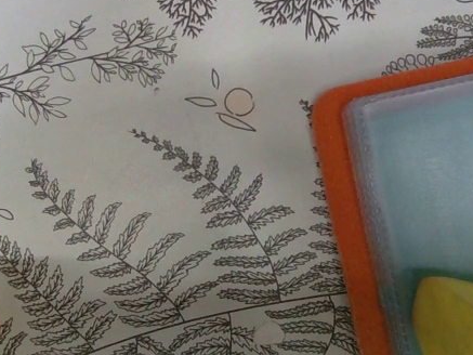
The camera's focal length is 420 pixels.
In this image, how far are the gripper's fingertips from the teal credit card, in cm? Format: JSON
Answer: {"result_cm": 6.5}
